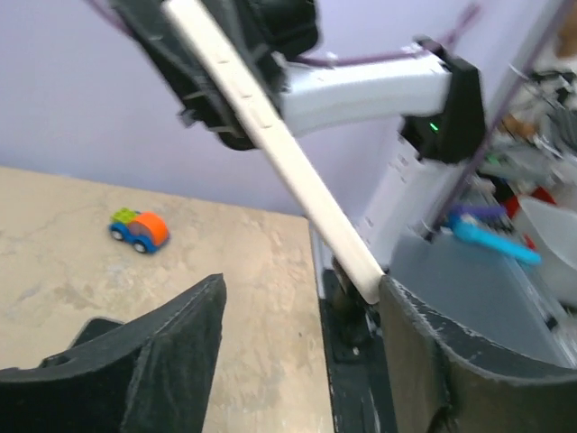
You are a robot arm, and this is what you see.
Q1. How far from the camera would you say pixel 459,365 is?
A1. It's 6.6 cm away.

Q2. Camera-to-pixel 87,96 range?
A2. I'd estimate 73.6 cm.

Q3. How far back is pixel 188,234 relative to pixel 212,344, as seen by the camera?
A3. Something like 61.7 cm.

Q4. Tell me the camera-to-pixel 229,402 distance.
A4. I'd say 52.4 cm.

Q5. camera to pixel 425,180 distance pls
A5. Around 48.0 cm.

